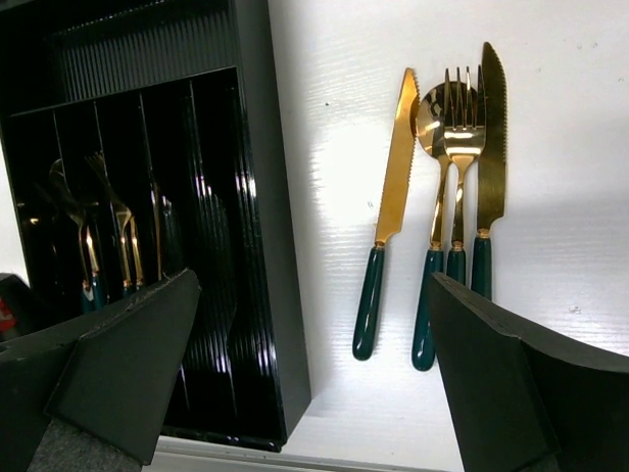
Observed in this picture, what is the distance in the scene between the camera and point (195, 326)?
331 millimetres

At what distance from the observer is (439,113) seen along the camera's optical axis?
23.7 centimetres

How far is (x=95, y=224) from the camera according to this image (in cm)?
34.6

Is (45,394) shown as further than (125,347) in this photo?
No

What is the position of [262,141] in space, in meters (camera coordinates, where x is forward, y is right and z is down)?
(0.255, -0.033, -0.060)

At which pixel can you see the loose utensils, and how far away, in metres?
(462, 130), 0.236 metres

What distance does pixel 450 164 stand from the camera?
0.25m

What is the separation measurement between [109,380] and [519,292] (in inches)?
9.19

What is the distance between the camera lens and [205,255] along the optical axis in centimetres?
31.8

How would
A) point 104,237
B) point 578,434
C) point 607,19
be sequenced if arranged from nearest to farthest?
point 578,434
point 607,19
point 104,237

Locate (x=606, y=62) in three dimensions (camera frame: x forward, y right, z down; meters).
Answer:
(0.213, 0.161, -0.096)

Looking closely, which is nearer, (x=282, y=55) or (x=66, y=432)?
(x=66, y=432)

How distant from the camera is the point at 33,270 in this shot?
333 millimetres

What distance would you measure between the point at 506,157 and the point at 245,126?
0.16m

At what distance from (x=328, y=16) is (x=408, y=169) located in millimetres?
114

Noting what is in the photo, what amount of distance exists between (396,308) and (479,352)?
0.18 meters

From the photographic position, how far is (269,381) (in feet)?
1.04

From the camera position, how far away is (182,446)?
36.8 centimetres
